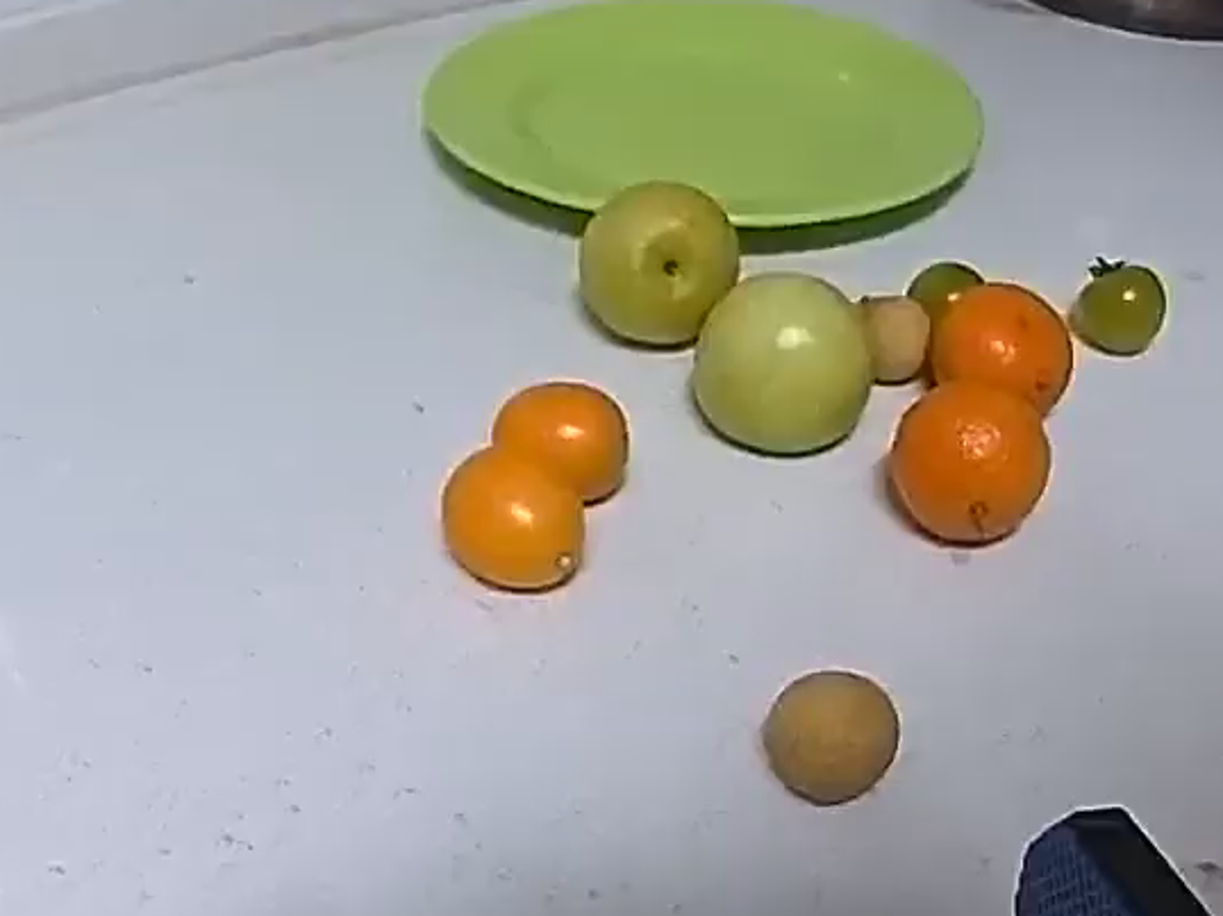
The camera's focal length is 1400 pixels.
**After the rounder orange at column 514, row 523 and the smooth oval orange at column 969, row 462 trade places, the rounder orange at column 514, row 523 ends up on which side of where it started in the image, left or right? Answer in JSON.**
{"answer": "right"}

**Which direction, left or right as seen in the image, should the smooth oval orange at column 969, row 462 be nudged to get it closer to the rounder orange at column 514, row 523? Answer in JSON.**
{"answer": "left"}

